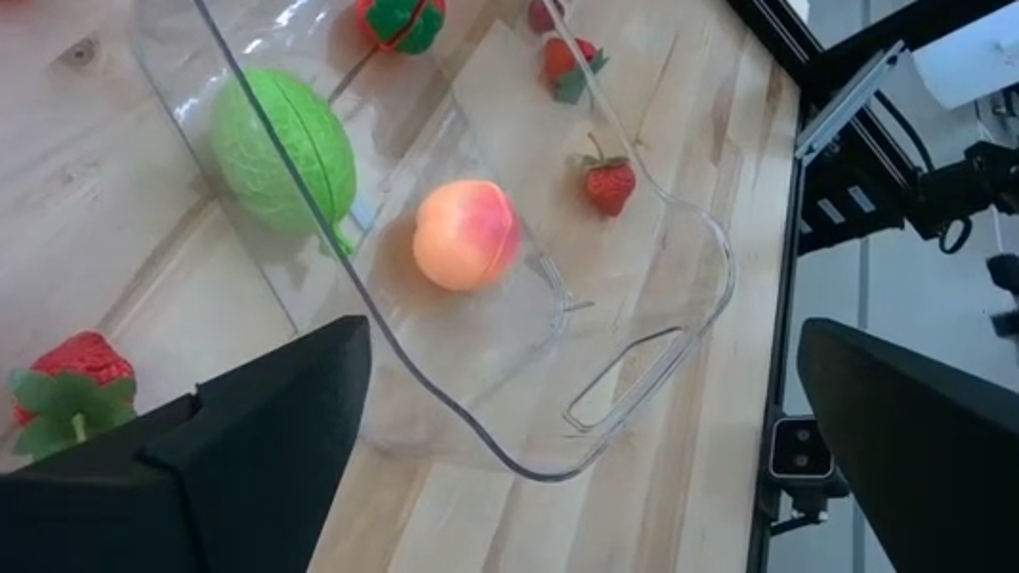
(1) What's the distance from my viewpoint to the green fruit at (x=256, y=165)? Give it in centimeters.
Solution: Its depth is about 23.4 cm.
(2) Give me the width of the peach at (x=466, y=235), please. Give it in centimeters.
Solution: My estimate is 5.2 cm.
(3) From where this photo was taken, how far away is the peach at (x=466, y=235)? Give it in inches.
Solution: It's roughly 11.2 in from the lens.
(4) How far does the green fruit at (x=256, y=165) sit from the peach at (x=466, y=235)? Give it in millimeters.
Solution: 94 mm or so.
